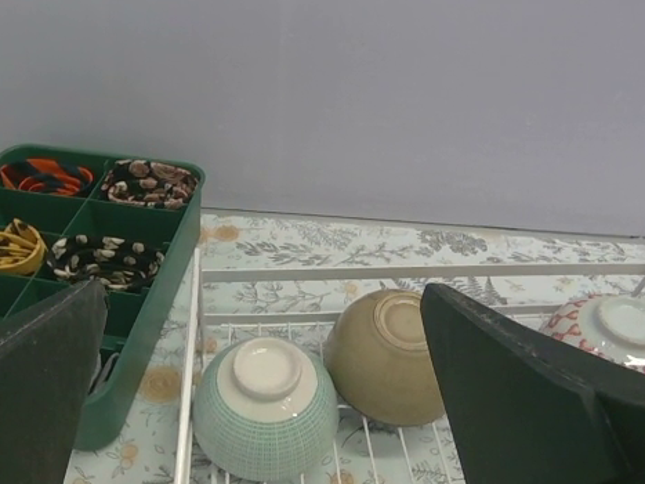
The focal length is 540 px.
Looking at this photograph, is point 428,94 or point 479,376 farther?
point 428,94

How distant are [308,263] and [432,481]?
25.6cm

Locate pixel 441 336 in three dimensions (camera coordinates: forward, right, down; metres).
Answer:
(0.141, 0.030, 0.024)

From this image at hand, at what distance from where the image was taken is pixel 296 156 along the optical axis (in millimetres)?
644

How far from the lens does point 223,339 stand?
1.690 feet

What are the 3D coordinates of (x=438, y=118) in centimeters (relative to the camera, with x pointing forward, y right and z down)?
(61.5, 12.8, -13.8)

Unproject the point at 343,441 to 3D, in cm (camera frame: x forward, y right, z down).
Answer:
(45.4, 1.6, 16.4)

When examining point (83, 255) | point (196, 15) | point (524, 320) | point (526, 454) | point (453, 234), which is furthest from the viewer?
point (453, 234)

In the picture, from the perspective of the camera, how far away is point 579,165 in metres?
0.660

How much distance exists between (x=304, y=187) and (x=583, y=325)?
344 millimetres

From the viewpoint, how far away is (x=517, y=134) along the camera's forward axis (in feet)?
2.072

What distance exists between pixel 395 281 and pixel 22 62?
1.552ft

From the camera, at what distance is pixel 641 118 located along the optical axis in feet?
2.040

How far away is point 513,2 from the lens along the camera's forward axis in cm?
53.5

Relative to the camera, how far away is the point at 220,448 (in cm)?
37.0

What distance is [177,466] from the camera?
276 mm

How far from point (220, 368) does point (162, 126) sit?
0.338 m

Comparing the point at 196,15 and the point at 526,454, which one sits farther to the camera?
the point at 196,15

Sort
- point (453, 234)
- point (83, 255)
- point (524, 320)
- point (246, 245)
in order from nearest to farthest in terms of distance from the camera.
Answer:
point (83, 255) → point (524, 320) → point (246, 245) → point (453, 234)

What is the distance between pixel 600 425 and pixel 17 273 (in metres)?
0.493

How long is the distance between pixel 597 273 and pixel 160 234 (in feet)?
1.360

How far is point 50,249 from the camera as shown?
475 millimetres

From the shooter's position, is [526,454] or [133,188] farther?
[133,188]
